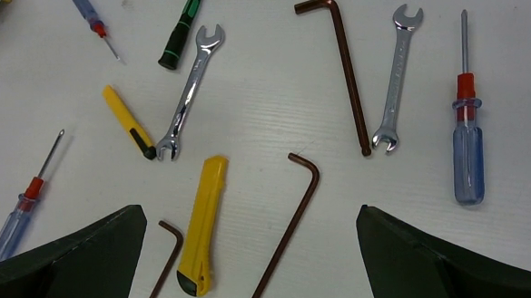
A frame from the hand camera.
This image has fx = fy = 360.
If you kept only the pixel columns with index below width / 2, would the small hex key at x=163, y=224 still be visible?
yes

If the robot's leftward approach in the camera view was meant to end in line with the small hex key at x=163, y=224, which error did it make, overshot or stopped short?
stopped short

